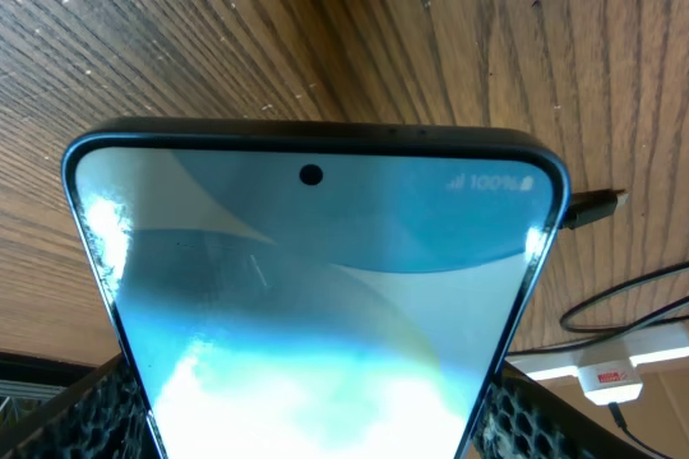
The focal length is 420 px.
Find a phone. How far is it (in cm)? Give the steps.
Position in the image: (315, 250)
Endpoints: (100, 287), (528, 296)
Apparent span = √((528 - 100)² + (296 - 287)²) = 428 px
Physical span ≈ 7.6 cm
Depth = focal length · physical span / apparent span = 420 · 7.6 / 428 = 7.5 cm
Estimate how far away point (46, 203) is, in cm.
15.5
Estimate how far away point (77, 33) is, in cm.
9.8
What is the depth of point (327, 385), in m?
0.085
